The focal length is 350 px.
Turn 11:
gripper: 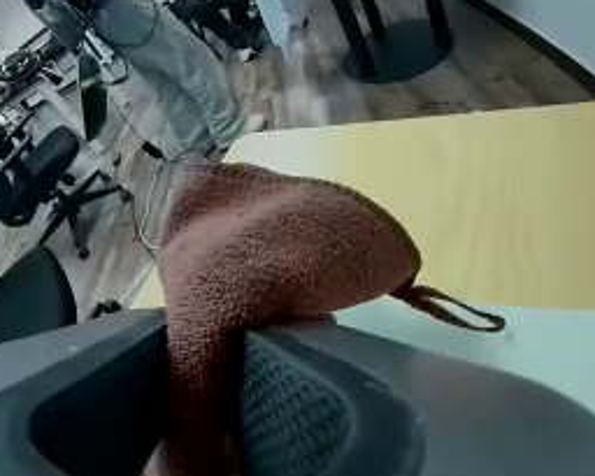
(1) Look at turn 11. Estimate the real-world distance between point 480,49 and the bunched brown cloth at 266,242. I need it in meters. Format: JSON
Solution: {"answer_m": 1.73}
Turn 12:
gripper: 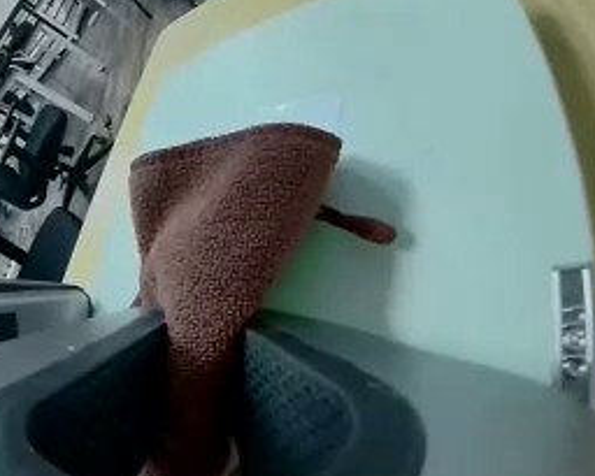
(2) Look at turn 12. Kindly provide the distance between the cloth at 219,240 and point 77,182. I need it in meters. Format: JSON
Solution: {"answer_m": 2.15}
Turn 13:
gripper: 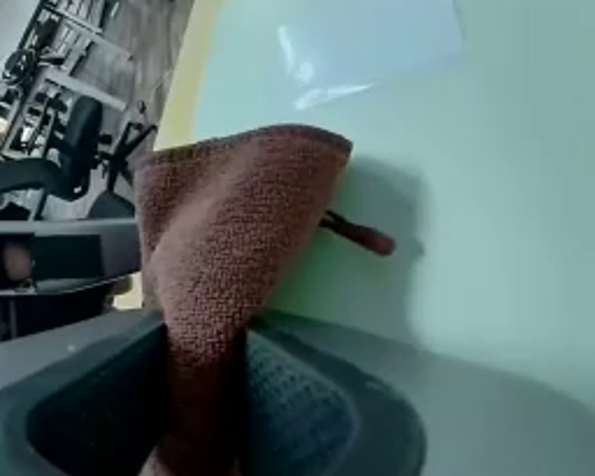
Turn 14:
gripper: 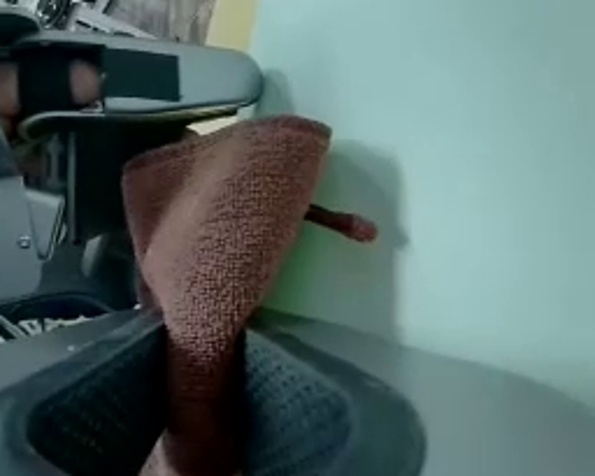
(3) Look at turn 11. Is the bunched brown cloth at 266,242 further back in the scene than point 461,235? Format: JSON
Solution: {"answer": false}
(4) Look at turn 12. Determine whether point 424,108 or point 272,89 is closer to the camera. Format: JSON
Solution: {"answer": "point 424,108"}
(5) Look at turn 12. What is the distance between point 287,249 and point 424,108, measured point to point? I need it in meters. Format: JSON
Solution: {"answer_m": 0.07}
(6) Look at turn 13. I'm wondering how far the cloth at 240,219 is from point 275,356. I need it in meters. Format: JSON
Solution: {"answer_m": 0.04}
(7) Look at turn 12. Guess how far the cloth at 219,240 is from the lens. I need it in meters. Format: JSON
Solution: {"answer_m": 0.10}
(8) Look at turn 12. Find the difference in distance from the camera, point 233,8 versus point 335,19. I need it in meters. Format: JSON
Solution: {"answer_m": 0.18}
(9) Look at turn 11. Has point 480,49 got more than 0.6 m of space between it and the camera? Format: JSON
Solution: {"answer": true}
